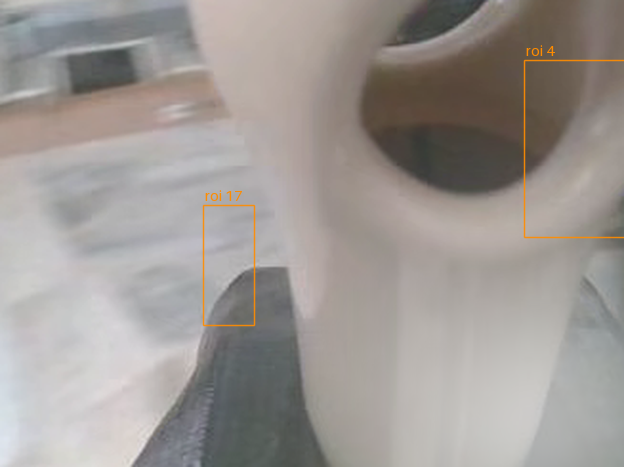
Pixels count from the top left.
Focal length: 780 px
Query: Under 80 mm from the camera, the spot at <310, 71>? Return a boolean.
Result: true
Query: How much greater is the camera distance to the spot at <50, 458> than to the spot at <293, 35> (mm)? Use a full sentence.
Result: The distance from the camera to the spot at <50, 458> minus the distance to the spot at <293, 35> comes out to 971 mm.
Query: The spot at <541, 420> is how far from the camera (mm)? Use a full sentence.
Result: The spot at <541, 420> lies at roughly 69 mm from the camera.
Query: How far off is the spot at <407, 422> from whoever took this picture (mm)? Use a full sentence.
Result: Measured from the camera, the spot at <407, 422> is 60 mm away.
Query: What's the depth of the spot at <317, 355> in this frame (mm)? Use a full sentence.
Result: Along the camera's viewing axis, the spot at <317, 355> is 60 mm out.
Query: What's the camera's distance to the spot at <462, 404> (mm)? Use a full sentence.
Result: From where the picture was taken, the spot at <462, 404> is about 58 mm away.
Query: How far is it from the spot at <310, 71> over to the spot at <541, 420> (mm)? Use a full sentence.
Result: The 3D distance between the spot at <310, 71> and the spot at <541, 420> comes to 38 mm.
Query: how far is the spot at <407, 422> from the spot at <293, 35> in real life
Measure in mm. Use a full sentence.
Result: distance from the spot at <293, 35> to the spot at <407, 422> is roughly 30 mm
